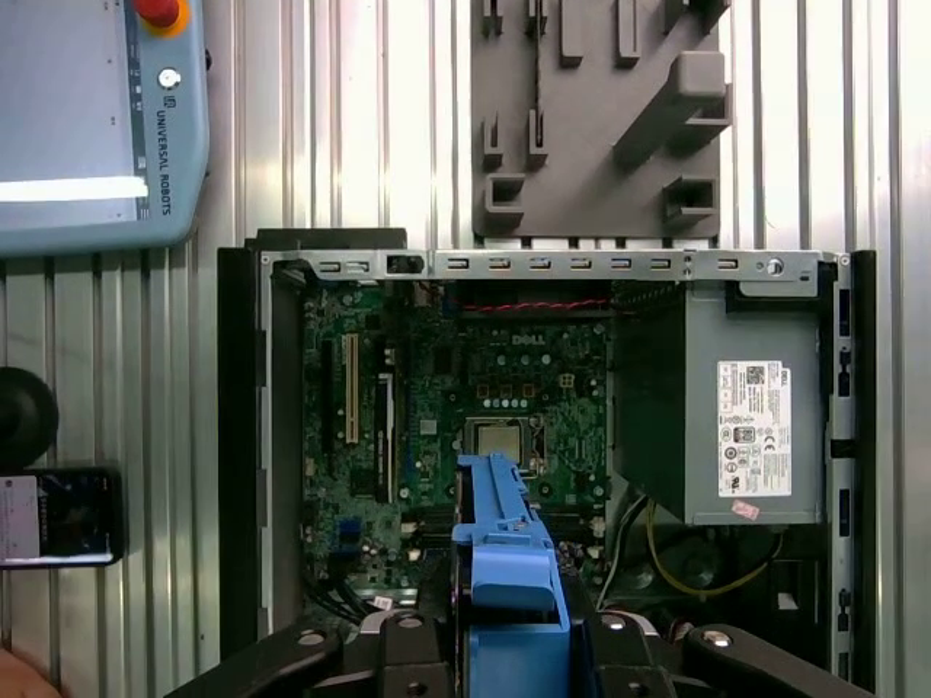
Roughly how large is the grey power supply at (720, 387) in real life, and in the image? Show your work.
Physical size ≈ 13.8 cm
Endpoints: (720, 282), (720, 524)
Size in pixels = 524 - 282 = 242 px
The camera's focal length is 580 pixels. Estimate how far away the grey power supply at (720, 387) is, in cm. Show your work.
Distance = focal length * physical size / size in pixels = 580 * 13.8 / 242 = 33.1 cm
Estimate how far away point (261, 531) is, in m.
0.31
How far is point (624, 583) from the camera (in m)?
0.47
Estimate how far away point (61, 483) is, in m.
0.46
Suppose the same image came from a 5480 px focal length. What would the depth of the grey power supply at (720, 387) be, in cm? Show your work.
Distance = focal length * physical size / size in pixels = 5480 * 13.8 / 242 = 312.5 cm
